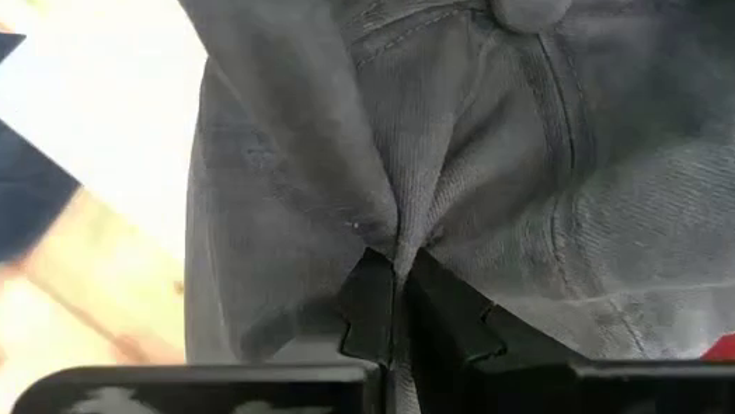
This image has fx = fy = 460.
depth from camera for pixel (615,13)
5.6 inches
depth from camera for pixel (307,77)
4.1 inches
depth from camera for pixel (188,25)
11.6 inches
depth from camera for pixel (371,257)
3.8 inches
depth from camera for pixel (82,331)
15.6 inches
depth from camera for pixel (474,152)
5.2 inches
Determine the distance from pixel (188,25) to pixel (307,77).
9.2 inches
